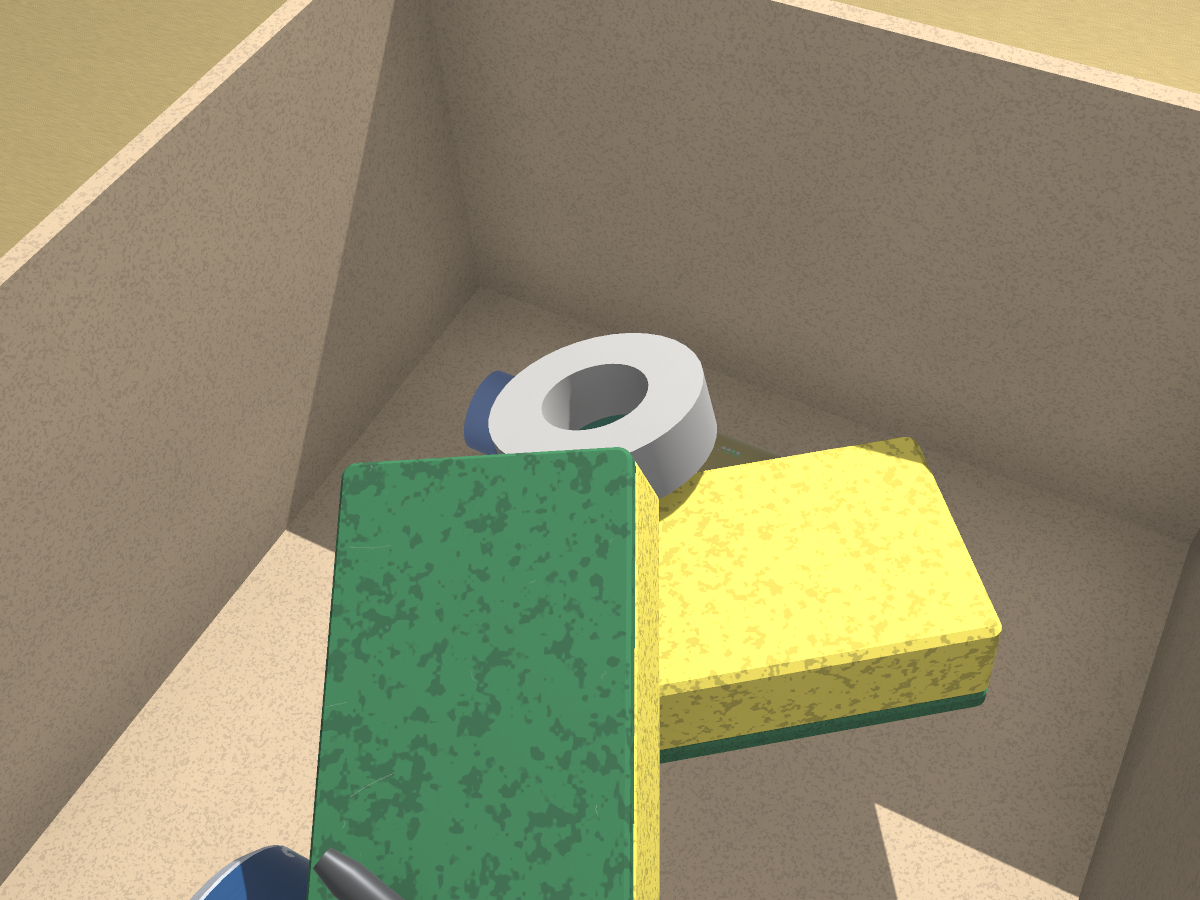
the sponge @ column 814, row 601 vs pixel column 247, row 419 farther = pixel column 247, row 419
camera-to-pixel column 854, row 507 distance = 358mm
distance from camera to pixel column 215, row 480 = 413mm
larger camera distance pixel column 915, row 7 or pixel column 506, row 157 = pixel column 915, row 7
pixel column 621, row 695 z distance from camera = 282mm
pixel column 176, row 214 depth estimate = 352mm
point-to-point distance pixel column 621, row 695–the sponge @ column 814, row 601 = 77mm
